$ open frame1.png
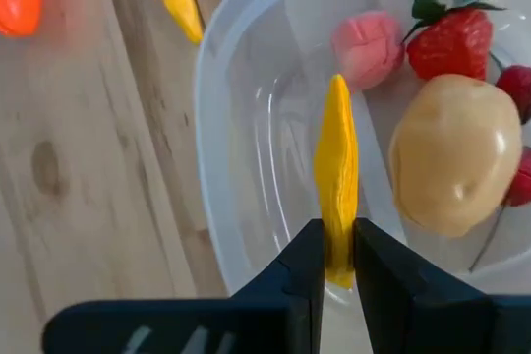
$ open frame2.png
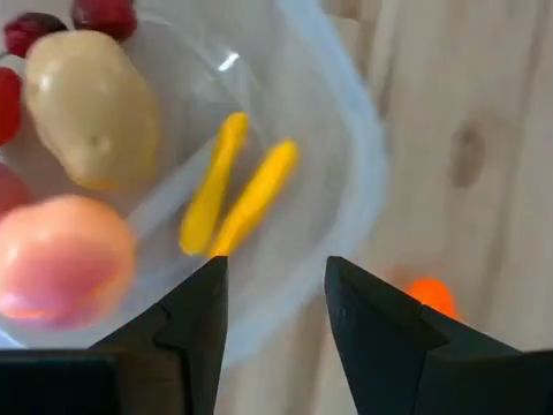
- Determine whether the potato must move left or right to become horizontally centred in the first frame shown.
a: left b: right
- a
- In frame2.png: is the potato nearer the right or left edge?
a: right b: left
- b
